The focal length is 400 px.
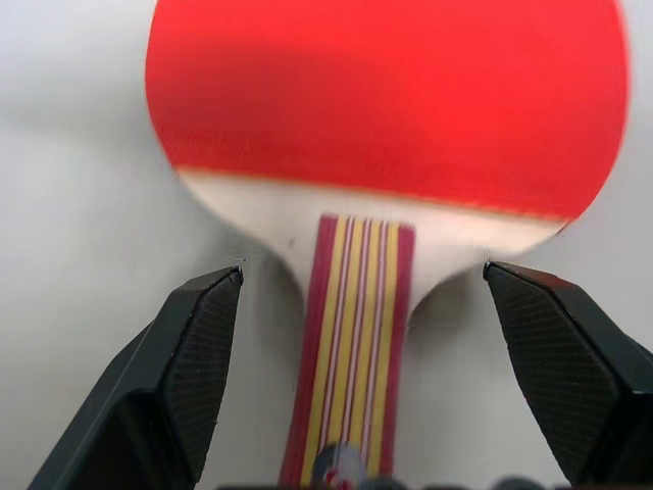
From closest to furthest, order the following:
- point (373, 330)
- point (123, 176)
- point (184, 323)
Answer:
point (184, 323) → point (373, 330) → point (123, 176)

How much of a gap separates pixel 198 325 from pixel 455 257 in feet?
0.231

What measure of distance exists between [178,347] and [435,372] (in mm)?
69

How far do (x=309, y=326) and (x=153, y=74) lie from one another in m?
0.089

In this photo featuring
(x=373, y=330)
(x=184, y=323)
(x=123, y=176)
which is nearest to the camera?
(x=184, y=323)

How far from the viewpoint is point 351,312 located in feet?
0.306

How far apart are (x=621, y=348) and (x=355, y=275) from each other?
2.10 inches

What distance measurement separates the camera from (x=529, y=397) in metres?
0.082

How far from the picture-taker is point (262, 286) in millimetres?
118

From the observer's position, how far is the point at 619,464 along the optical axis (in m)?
0.061

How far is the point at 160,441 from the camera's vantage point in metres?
0.062

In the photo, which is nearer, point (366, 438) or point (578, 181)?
point (366, 438)

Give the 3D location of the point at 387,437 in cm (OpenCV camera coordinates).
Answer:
(1.4, 4.1, 8.5)

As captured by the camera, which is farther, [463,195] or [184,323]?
[463,195]

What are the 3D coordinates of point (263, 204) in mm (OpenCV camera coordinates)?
(-15, -11, 106)

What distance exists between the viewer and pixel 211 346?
0.078 metres

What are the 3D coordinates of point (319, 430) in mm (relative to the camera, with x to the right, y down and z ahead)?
(0, 38, 83)

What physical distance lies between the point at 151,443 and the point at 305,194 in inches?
2.66

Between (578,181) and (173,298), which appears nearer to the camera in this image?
(173,298)

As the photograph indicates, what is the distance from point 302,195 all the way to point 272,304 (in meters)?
0.033

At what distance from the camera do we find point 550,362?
75 millimetres

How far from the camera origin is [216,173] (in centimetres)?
11.6

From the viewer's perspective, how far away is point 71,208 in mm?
122
